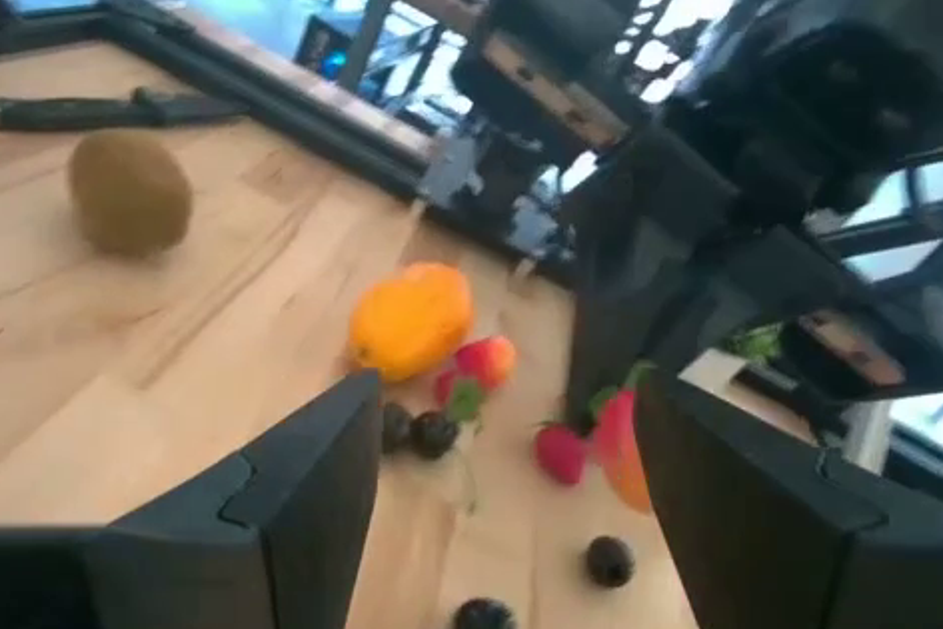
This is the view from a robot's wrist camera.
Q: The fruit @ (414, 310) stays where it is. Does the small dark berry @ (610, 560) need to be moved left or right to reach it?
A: left
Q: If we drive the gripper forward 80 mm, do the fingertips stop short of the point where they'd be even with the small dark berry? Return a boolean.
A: true
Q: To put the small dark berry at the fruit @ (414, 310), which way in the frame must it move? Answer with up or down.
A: up
